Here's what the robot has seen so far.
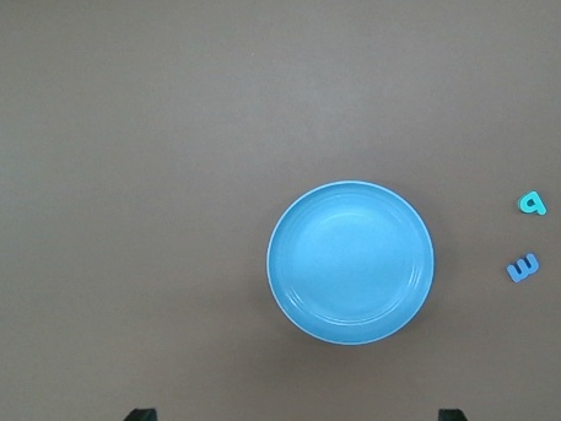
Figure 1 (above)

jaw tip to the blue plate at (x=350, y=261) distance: 42 centimetres.
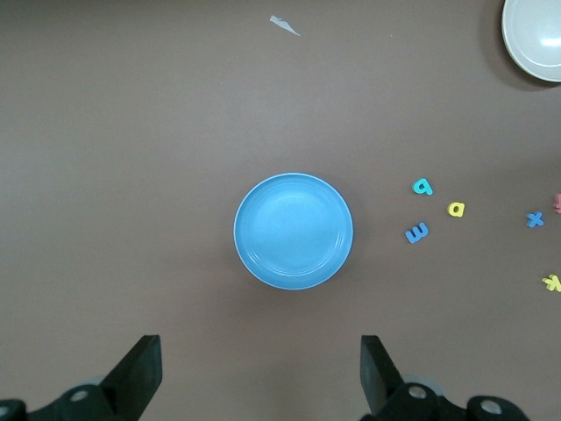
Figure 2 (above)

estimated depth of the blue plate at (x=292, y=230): 58 centimetres.
